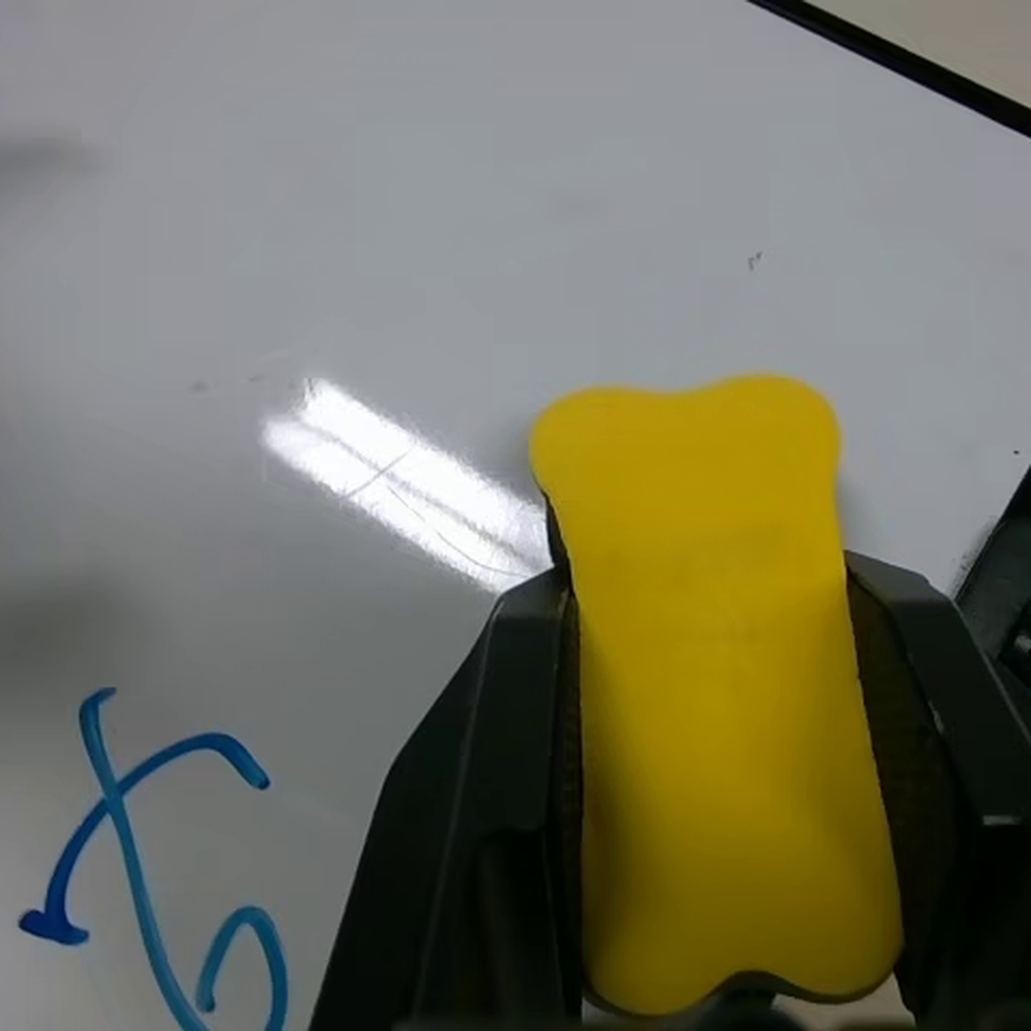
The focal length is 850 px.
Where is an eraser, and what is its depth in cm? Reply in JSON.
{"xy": [718, 686], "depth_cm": 8.7}
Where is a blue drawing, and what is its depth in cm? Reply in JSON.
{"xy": [138, 870], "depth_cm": 10.1}
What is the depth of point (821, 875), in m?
0.077
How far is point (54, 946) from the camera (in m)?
0.099
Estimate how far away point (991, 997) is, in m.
0.067
